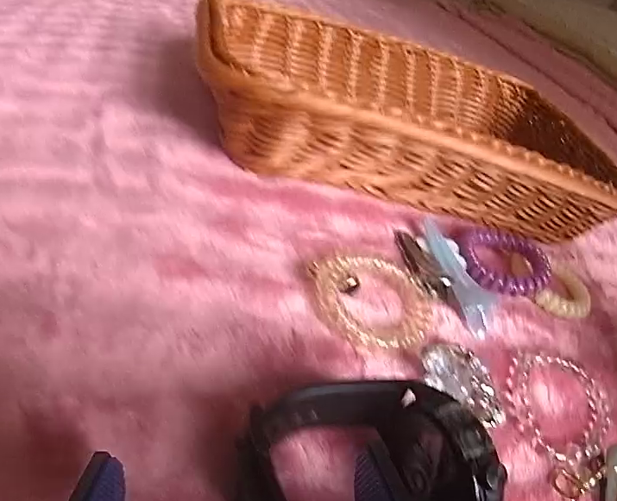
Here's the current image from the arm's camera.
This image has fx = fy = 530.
estimated 3D distance, the wicker basket @ (399,139) to the black watch @ (330,475) (millimeters) ... 156
estimated 3D distance, the spot at pixel (462,243) to the spot at pixel (148,433) (millimeters) ... 200
estimated 3D distance, the spot at pixel (562,459) to the spot at pixel (199,119) (millimeters) ... 259
estimated 3D distance, the spot at pixel (592,297) to the spot at pixel (84,13) (millimeters) ... 480
nearest pick (the black watch @ (330,475), the wicker basket @ (399,139)) ... black watch
estimated depth of the spot at pixel (562,459) (millimeters) ... 182
distant one of the spot at pixel (462,243), the spot at pixel (467,83) ... spot at pixel (467,83)
more distant of the spot at pixel (199,119) / the spot at pixel (148,433) ... spot at pixel (199,119)
